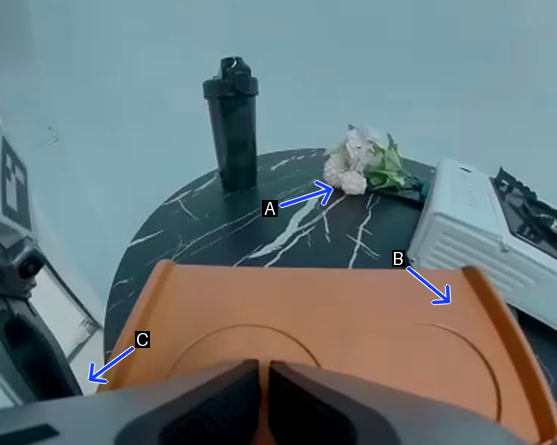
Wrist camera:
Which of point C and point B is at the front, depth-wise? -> point B
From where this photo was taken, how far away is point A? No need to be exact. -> about 423 millimeters
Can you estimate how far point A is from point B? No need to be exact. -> about 313 millimeters
